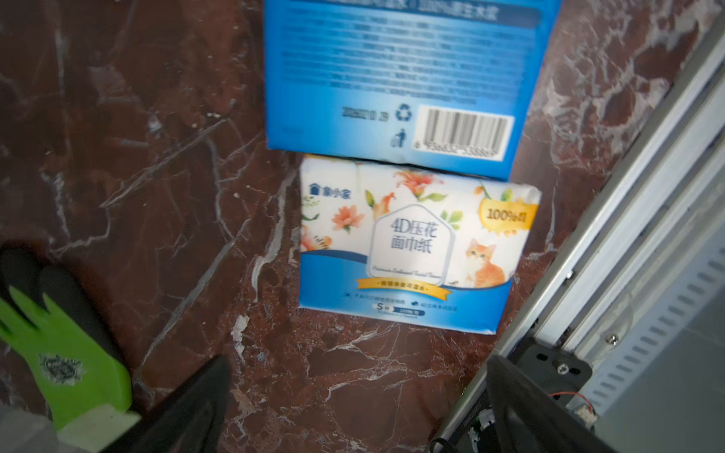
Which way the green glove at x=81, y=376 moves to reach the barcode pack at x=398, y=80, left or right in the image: right.
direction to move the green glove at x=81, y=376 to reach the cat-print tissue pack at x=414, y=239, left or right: right
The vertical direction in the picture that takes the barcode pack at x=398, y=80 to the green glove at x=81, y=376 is down.
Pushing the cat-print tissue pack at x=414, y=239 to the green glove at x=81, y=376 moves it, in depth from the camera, farther
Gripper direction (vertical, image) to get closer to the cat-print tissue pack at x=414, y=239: up.
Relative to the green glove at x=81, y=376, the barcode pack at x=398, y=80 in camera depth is closer.
